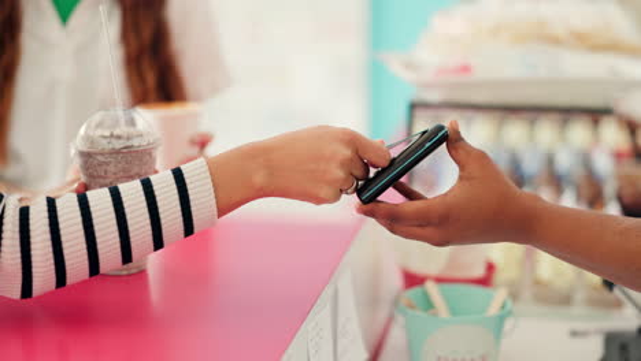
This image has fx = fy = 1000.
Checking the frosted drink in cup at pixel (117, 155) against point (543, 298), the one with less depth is the frosted drink in cup at pixel (117, 155).
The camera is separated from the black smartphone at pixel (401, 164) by 105.3 centimetres.
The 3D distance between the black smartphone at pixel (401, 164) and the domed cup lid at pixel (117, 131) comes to 33.7 centimetres.
